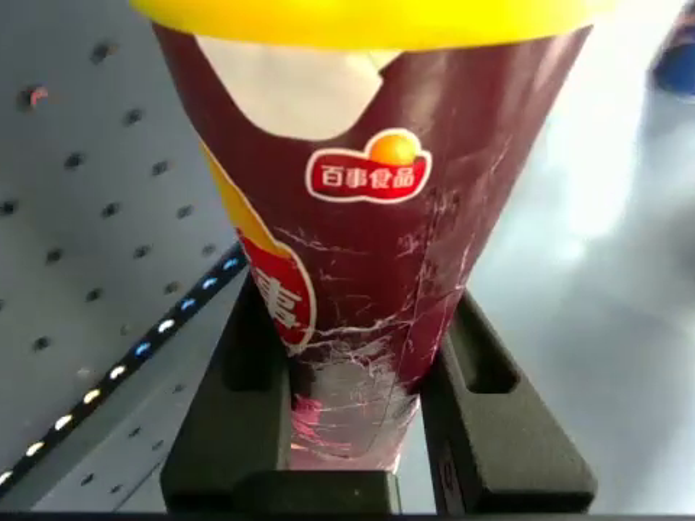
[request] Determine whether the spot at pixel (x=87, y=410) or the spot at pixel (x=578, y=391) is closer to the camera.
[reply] The spot at pixel (x=87, y=410) is closer.
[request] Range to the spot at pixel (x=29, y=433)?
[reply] Looks like 18.6 cm.
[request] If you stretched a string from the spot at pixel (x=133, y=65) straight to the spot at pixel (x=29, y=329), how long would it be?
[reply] Around 10.3 cm, point to point.
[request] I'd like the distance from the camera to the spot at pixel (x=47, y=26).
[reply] Somewhere near 13.5 cm.
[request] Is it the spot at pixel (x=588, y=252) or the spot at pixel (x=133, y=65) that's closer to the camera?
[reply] The spot at pixel (x=133, y=65) is nearer the lens.
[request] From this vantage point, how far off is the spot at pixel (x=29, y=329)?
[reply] That's 16.9 cm.
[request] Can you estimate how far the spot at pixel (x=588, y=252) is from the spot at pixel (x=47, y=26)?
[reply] I get 29.1 cm.
